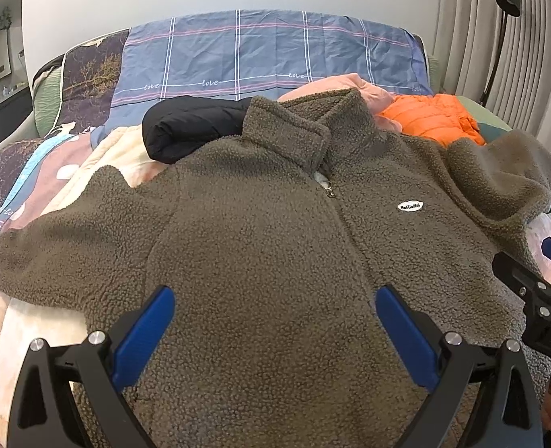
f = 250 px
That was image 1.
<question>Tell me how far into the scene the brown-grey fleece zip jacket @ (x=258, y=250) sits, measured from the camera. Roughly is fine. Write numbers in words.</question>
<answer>twenty-five centimetres</answer>
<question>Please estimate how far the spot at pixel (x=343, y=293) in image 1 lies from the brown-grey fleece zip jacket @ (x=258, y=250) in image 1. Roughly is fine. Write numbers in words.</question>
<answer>nine centimetres</answer>
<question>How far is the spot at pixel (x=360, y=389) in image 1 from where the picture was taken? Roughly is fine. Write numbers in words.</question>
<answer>fourteen centimetres</answer>
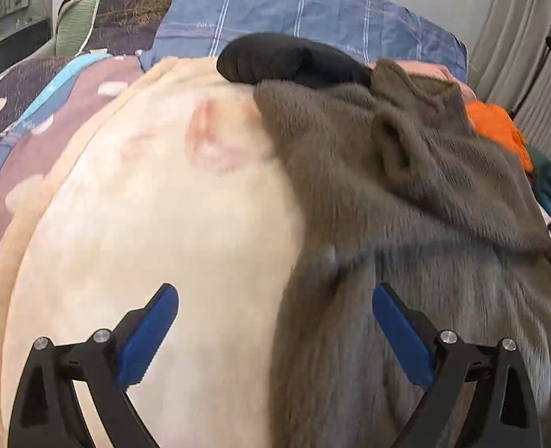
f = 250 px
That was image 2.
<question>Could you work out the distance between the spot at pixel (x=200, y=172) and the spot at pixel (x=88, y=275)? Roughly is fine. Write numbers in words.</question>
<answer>thirteen centimetres</answer>
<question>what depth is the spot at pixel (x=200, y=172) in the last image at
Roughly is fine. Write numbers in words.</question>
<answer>twenty-one centimetres</answer>
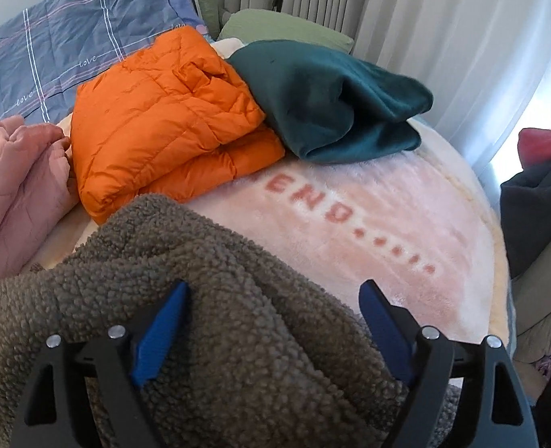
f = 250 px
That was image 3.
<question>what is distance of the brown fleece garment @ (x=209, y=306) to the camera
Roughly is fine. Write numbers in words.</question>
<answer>eleven centimetres</answer>
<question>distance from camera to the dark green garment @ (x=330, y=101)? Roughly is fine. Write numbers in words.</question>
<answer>twenty-one centimetres</answer>
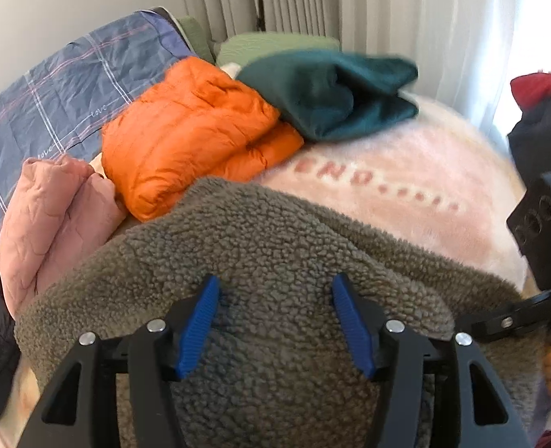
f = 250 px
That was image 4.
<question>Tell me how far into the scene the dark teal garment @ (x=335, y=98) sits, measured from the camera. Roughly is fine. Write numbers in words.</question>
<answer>twenty-six centimetres</answer>
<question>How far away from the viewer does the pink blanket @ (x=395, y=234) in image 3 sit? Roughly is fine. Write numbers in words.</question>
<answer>twenty-four centimetres</answer>
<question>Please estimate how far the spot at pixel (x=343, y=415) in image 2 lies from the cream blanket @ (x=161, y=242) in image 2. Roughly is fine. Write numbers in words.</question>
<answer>sixteen centimetres</answer>
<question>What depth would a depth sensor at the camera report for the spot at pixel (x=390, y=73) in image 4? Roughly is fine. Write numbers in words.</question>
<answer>thirty centimetres</answer>
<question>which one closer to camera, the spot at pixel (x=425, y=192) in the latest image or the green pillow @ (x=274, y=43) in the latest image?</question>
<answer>the spot at pixel (x=425, y=192) in the latest image</answer>
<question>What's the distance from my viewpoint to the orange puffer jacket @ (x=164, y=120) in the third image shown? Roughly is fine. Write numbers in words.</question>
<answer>nineteen centimetres</answer>
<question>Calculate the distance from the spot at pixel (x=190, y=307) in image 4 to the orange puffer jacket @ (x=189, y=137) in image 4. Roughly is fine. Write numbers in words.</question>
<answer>twenty centimetres</answer>
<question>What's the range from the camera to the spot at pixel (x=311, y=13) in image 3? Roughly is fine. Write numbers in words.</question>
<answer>seventy-four centimetres</answer>
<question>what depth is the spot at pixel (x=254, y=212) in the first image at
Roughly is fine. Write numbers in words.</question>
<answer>twenty-nine centimetres</answer>
